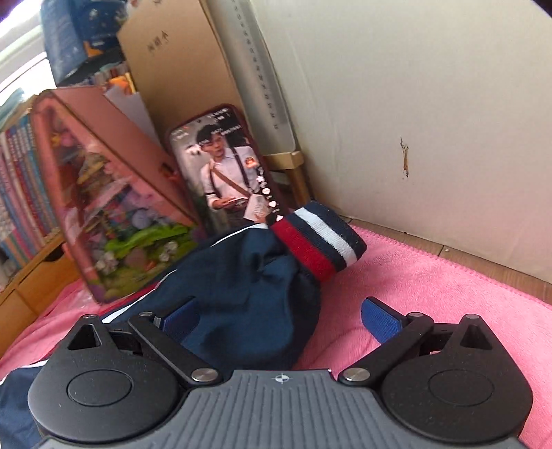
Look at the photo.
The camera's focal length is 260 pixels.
Query: Has point (351,118) got more than 36 centimetres of space between it and the camera? Yes or no?
Result: No.
Query: Which is the more distant of point (215,183) and point (444,144)?
Result: Point (215,183).
Query: What's the camera depth reading for point (466,305) (centimetres)?
Result: Roughly 11.6 centimetres.
